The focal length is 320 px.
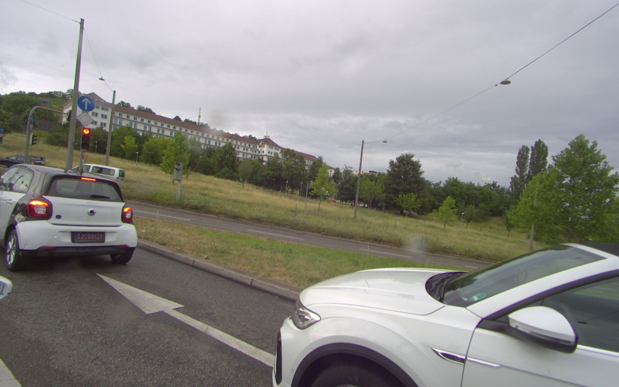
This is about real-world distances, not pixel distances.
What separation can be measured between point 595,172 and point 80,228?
35.2 m

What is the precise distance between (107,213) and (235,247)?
388cm

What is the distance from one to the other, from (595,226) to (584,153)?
19.4ft

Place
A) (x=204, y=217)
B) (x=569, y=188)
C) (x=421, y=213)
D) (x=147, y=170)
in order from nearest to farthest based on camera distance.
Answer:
(x=204, y=217)
(x=569, y=188)
(x=147, y=170)
(x=421, y=213)

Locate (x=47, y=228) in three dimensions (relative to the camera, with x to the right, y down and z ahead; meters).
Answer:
(-3.80, 0.36, 4.58)

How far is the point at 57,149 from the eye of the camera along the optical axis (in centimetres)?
6514

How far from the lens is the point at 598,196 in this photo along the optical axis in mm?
23676

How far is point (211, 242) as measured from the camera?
9.10 m

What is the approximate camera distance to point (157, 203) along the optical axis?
20.6 m

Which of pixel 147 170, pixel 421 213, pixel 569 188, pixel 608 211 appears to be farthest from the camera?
pixel 421 213

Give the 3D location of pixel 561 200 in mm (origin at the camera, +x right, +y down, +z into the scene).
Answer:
(19906, -138, 25272)

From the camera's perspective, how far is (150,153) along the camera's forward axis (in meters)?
73.2

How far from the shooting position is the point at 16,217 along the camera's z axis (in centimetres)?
449

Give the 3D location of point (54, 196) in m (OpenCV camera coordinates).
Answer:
(-3.78, -0.07, 4.68)

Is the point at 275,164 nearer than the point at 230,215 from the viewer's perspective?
No

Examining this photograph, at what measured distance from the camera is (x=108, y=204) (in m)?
5.25

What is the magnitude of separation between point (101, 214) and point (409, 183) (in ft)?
248

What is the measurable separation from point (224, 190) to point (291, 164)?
29.6m

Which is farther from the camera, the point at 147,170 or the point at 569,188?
the point at 147,170

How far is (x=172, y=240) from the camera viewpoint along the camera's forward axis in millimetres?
8453

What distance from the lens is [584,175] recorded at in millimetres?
25168

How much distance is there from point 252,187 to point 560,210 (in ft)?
210

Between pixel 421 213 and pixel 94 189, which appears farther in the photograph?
pixel 421 213
